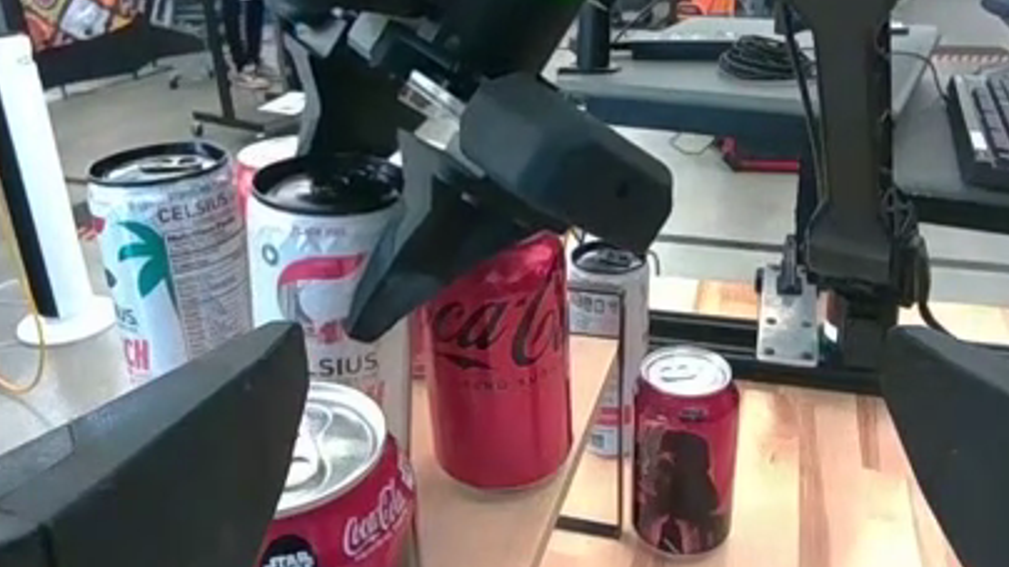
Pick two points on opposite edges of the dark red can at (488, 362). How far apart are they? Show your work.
True size ≈ 5.9 cm
Edge pixels: (434, 365), (568, 359)
Size in pixels = √((568 - 434)² + (365 - 359)²) = 134 px
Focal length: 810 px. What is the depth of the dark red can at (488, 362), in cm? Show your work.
Depth = focal length × true size / size in pixels = 810 × 5.9 / 134 = 35.7 cm
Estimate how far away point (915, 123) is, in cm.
111.1
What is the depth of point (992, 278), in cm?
257.4
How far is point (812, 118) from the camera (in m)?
0.594
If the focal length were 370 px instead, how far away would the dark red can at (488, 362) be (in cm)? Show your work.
Depth = focal length × true size / size in pixels = 370 × 5.9 / 134 = 16.3 cm
